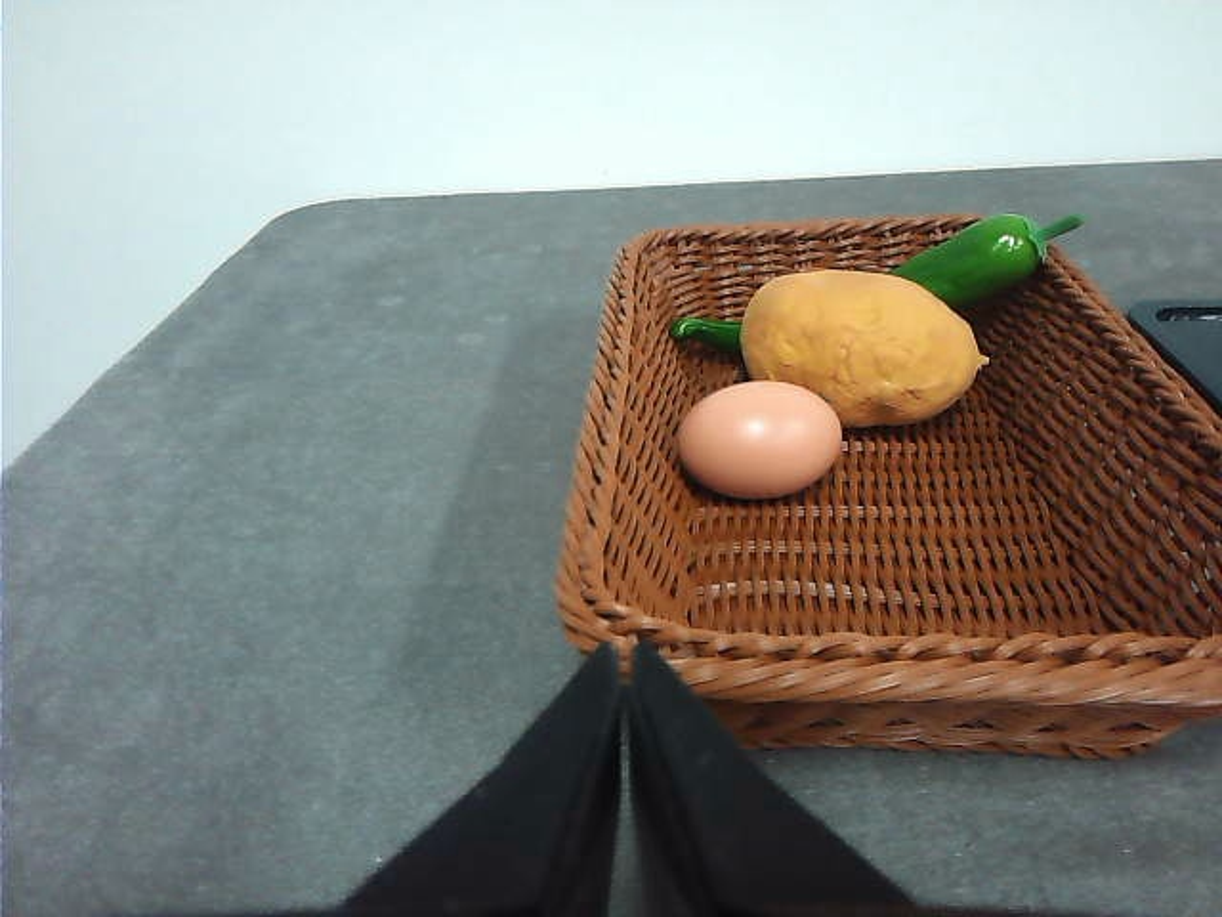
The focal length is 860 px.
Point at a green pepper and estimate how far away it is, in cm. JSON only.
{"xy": [999, 249], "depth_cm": 36.7}
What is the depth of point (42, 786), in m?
0.25
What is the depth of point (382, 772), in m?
0.25
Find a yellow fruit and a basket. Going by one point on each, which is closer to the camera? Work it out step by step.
Yellow fruit: pixel (871, 342), depth ~ 32.6 cm
Basket: pixel (995, 581), depth ~ 28.7 cm
Depths: 28.7 < 32.6
Answer: basket
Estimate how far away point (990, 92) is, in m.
0.67
